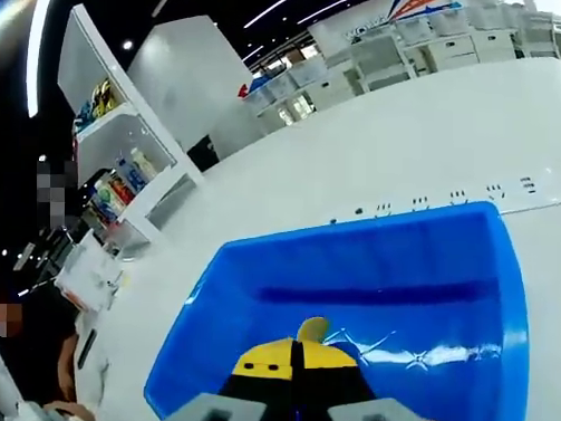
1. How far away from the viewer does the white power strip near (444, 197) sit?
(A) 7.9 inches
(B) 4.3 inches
A
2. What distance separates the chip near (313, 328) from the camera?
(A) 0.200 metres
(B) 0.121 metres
B
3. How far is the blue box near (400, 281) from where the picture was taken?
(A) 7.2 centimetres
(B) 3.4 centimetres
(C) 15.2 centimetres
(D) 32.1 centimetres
C
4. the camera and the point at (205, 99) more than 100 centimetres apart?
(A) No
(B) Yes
B
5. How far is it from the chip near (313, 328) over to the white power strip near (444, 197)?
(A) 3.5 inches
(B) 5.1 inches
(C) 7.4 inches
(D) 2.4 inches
C
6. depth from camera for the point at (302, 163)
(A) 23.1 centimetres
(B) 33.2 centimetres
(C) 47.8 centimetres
C
